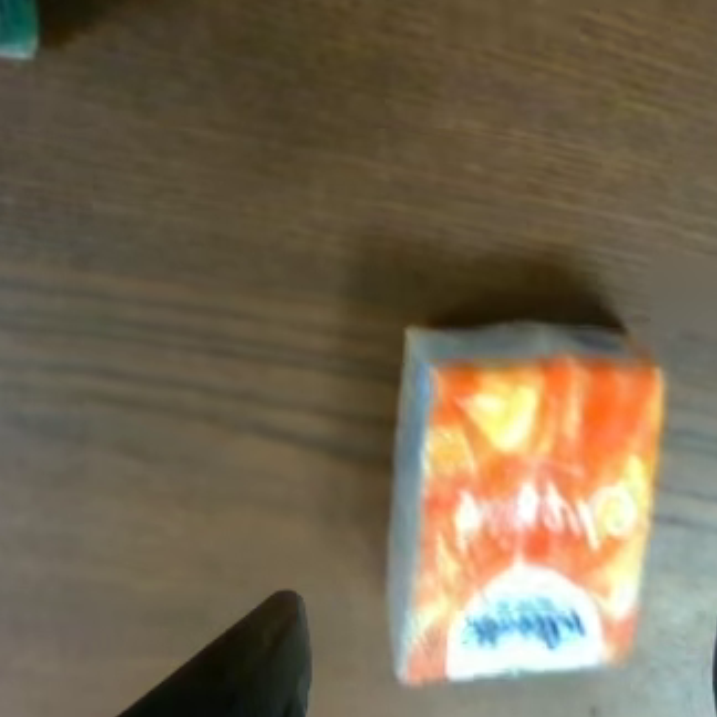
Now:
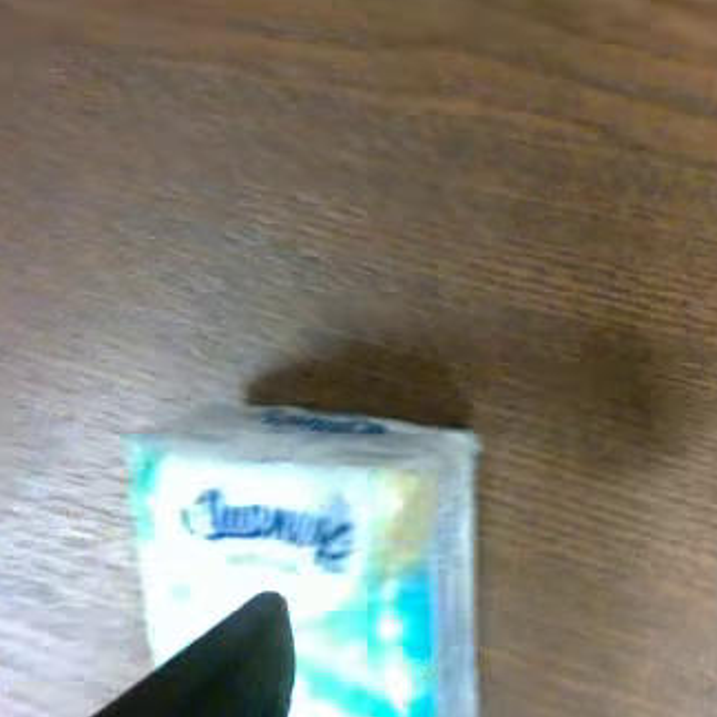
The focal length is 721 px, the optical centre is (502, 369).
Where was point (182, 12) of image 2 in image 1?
out of view
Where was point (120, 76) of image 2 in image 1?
out of view
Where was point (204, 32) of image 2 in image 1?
out of view
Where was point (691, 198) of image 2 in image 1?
out of view
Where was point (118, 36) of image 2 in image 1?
out of view
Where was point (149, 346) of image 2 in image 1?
out of view
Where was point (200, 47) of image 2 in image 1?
out of view
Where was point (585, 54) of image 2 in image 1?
out of view
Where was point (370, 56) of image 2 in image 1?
out of view
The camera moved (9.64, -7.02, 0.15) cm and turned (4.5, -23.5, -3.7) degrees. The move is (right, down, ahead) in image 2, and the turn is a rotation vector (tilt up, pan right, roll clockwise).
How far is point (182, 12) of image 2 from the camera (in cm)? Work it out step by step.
Same point in image 1: out of view, so can't triangulate
Depth ≈ 12.3 cm
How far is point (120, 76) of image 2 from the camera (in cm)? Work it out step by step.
Same point in image 1: out of view, so can't triangulate
Depth ≈ 12.8 cm
